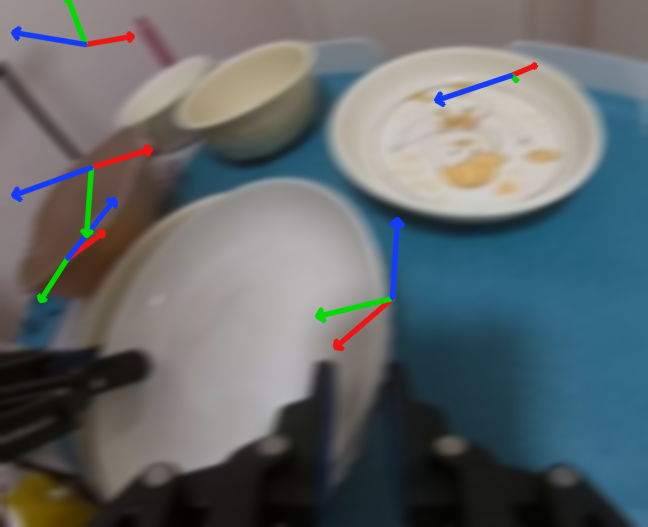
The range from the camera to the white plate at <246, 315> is 172 millimeters.
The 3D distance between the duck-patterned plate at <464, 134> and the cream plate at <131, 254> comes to 239 millimeters.
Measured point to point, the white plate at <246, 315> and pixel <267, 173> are 142 millimeters apart.
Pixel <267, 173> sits 279 millimeters from the camera.
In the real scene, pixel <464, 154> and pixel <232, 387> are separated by 192 millimeters, point to point.
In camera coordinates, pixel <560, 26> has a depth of 798 millimeters.
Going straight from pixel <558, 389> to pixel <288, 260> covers 142 millimeters.
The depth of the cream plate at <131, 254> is 228 millimeters.
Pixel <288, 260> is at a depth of 171 millimeters.
